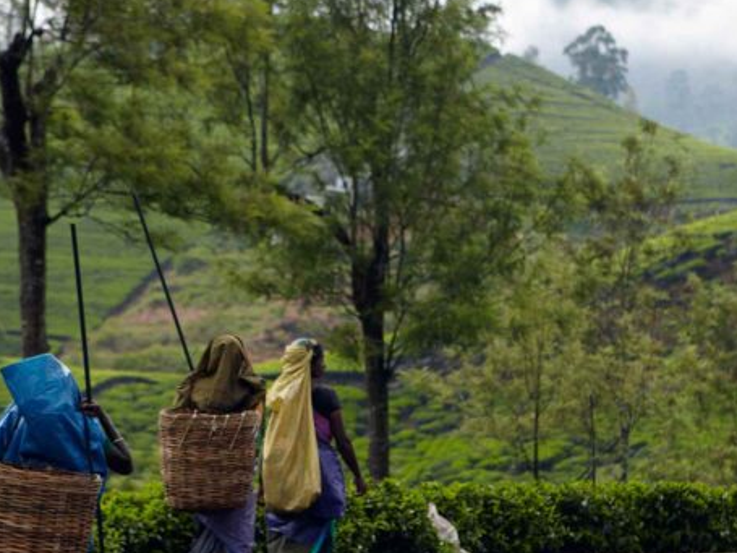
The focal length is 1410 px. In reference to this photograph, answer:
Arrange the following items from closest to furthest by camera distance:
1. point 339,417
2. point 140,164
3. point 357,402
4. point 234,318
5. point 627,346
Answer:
point 339,417 → point 140,164 → point 627,346 → point 357,402 → point 234,318

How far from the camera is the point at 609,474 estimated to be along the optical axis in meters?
39.8

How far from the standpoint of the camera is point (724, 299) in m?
36.9

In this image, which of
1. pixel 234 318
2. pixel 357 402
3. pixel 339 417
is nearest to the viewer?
pixel 339 417

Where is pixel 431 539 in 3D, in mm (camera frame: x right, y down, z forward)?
(604, 2497, 13404)

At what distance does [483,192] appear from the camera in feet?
65.5

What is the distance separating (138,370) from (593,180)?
5661 cm

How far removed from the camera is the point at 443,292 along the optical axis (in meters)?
19.8

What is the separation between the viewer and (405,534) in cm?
1327

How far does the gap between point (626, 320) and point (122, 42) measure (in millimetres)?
18480

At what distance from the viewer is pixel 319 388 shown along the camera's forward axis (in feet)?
34.1

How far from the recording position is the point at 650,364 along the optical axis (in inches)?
1289

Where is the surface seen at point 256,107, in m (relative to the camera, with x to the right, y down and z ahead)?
(-1.70, -2.56, 21.40)

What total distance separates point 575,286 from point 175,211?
15.8m

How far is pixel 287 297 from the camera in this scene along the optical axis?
19764 millimetres

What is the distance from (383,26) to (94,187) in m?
5.33

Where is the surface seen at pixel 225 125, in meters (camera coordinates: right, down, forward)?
(-2.14, -2.27, 21.17)

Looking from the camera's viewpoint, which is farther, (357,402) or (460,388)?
(357,402)

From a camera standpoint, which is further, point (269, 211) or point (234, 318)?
point (234, 318)

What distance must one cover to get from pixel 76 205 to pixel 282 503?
7.10m

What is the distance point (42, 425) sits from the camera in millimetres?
7216

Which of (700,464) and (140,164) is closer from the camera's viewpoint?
(140,164)

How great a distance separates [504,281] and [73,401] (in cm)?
1511
